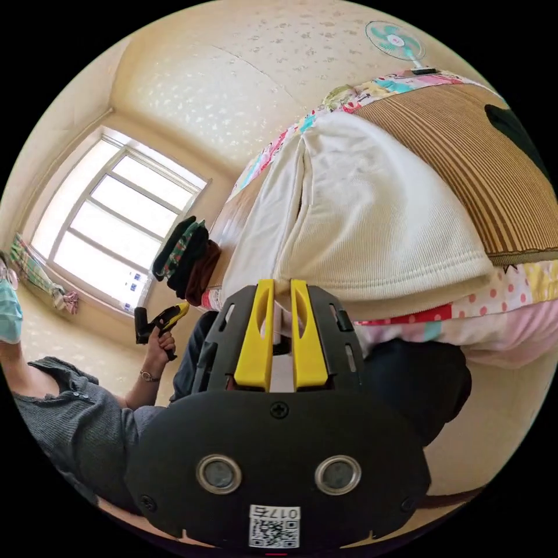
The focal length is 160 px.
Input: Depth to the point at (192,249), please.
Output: 71.9 centimeters
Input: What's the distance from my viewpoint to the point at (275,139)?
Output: 130.8 centimeters
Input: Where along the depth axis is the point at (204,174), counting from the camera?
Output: 177.6 centimeters
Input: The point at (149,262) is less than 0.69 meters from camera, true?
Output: no
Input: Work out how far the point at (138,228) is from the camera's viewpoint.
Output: 146.5 centimeters
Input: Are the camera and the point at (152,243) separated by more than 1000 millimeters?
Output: yes
